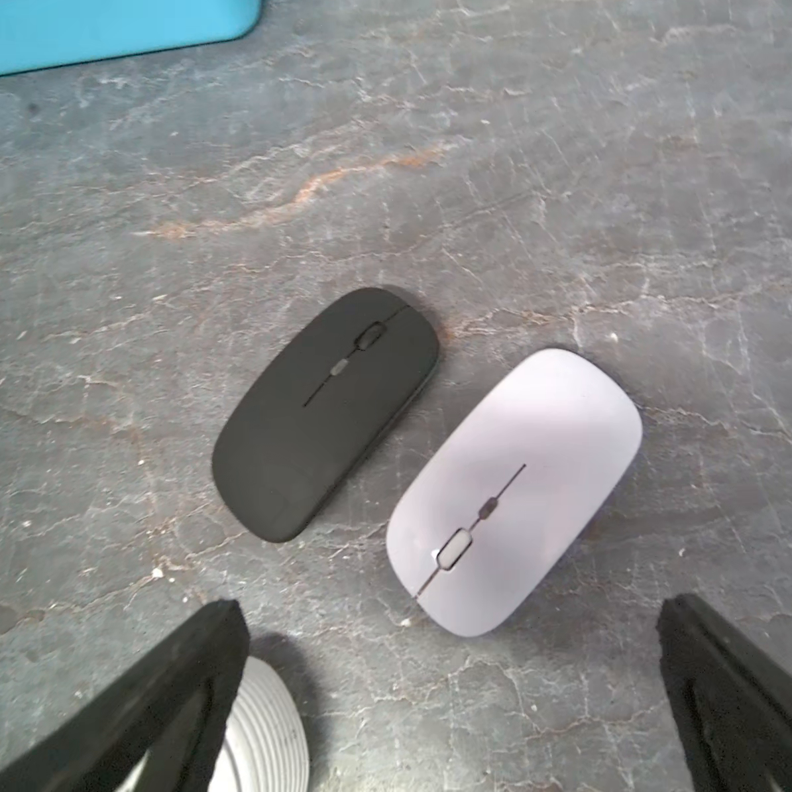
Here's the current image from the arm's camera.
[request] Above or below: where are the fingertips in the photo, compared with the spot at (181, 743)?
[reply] above
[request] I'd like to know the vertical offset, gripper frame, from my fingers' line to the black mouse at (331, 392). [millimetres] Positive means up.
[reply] +4
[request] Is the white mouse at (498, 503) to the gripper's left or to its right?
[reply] right
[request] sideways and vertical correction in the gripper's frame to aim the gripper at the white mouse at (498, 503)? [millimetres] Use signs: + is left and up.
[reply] (-16, -20)
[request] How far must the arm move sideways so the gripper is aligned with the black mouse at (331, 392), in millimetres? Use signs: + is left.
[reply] +51
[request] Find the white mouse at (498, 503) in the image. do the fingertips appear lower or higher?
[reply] lower
